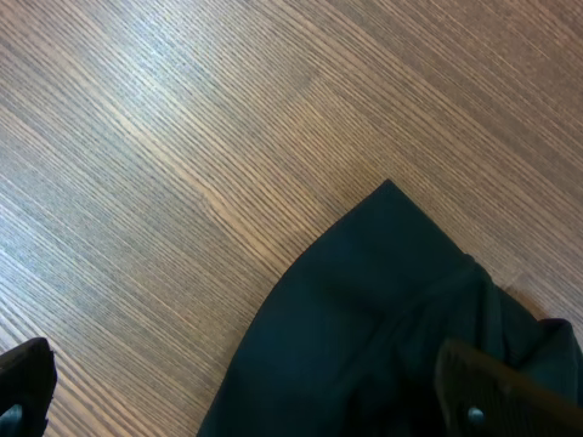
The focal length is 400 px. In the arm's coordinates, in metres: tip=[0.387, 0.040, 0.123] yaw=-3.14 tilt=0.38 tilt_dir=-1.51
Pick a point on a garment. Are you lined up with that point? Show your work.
Garment: at (384, 291)
Spot straight below the gripper: (252, 260)
Error right in the picture ≈ 0.074 m
Error up in the picture ≈ -0.015 m
Picture right, in the arm's axes = (cos(yaw), sin(yaw)) = (cos(-3.14), sin(-3.14)) = (-1.000, -0.002)
Picture up, in the arm's axes = (-sin(yaw), cos(yaw)) = (0.002, -1.000)
Move = error right × picture right + error up × picture up = 0.074 × (-1.000, -0.002) + (-0.015) × (0.002, -1.000) = (-0.074, 0.015) m
Target = tip + move = (0.387, 0.040) + (-0.074, 0.015) = (0.313, 0.055) m
Distance to move = √((-0.074)² + 0.015²) = 0.076 m
Lined up (within 0.02 m)? 0.076 ≥ 0.02, so no
